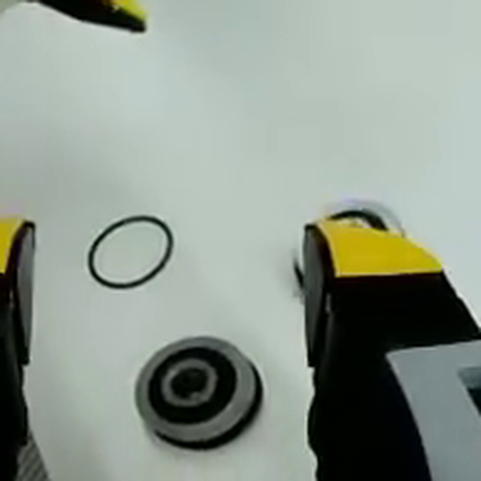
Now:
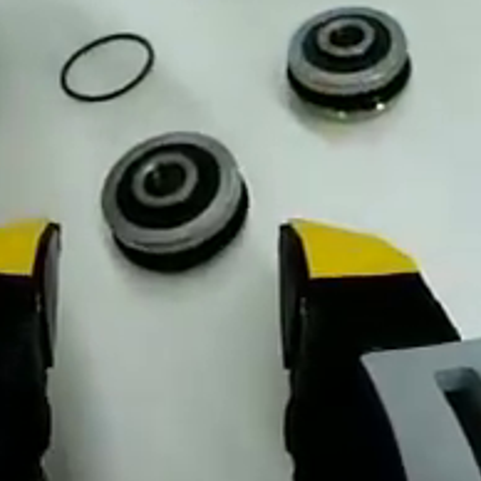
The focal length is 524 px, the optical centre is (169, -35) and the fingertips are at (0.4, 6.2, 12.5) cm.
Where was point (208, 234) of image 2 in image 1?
[230, 425]
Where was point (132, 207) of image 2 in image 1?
[163, 405]
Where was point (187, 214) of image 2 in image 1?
[211, 411]
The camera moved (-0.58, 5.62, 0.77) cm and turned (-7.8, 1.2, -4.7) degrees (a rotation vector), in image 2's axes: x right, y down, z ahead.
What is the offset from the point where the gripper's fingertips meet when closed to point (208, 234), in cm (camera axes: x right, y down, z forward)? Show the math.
Same point in image 1: (230, 425)
Lens distortion: too large to triangulate
Depth ≈ 12.7 cm
Right of the camera ≈ 1.0 cm
Down from the camera ≈ 7.2 cm
From the fingertips = (right, down, depth) - fingertips = (1.0, 7.2, 12.7) - (0.4, 6.2, 12.5) = (0.6, 1.0, 0.2) cm
Would closing now pinch that exact spot? maybe
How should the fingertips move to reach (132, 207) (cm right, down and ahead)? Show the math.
Same point in image 1: (163, 405)
Lens distortion: too large to triangulate
Depth ≈ 13.8 cm
Right of the camera ≈ -1.1 cm
Down from the camera ≈ 6.9 cm
From the fingertips = (right, down, depth) - fingertips = (-1.1, 6.9, 13.8) - (0.4, 6.2, 12.5) = (-1.5, 0.7, 1.3) cm
Would closing now pinch that exact spot? maybe
